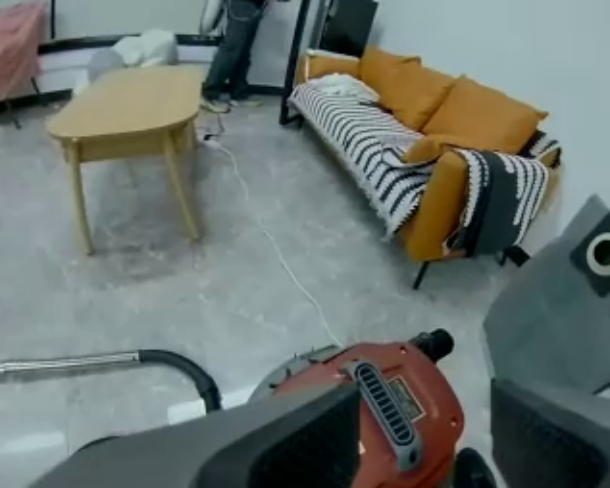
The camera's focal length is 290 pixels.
(1) I'm checking: the spot at (164, 79) further than 20 inches from the camera?
Solution: yes
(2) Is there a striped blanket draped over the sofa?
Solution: Yes, a black and white striped blanket is draped over it.
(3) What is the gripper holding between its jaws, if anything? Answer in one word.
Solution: Nothing
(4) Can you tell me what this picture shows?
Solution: A gripper's dark jaws are above a red vacuum cleaner on a grey floor, with a grey bag-like item to the right and a wooden table, an orange sofa and a person's legs in the background.
(5) Is the person seen at (256, 6) further back in the scene than the spot at (297, 187)?
Solution: yes
